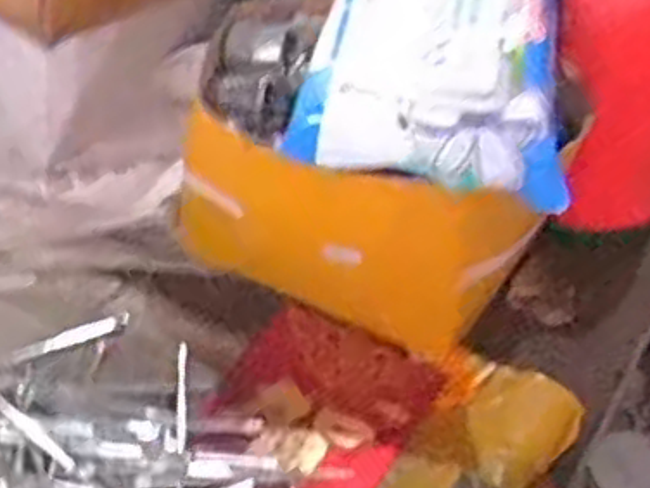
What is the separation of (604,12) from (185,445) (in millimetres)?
285

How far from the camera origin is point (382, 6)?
1.613 feet

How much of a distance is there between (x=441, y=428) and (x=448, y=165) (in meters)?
0.12

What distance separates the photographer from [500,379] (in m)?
0.50

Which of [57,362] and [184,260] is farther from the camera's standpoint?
[184,260]

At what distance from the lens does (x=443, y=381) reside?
0.50 meters

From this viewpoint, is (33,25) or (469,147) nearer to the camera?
(469,147)

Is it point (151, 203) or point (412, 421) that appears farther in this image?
point (151, 203)

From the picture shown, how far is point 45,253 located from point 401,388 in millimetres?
196

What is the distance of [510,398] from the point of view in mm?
497

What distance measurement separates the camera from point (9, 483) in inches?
16.82

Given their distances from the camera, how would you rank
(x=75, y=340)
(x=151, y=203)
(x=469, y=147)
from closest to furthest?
(x=469, y=147) < (x=75, y=340) < (x=151, y=203)

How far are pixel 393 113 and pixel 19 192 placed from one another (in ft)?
0.76

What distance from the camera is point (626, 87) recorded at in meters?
0.55

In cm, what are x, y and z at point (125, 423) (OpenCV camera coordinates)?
(-8.5, 7.7, 45.1)

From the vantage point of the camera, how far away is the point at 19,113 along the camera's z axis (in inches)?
23.65

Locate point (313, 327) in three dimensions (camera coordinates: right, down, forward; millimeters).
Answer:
(-5, 40, 516)

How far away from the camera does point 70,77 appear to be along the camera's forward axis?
1.873 feet

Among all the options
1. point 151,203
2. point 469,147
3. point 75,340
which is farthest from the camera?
point 151,203

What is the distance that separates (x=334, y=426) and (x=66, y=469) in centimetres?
11.9

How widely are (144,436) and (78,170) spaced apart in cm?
19.2

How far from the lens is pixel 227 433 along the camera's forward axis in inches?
17.96

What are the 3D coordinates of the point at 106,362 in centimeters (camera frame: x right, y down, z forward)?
(-10.1, 5.5, 48.7)
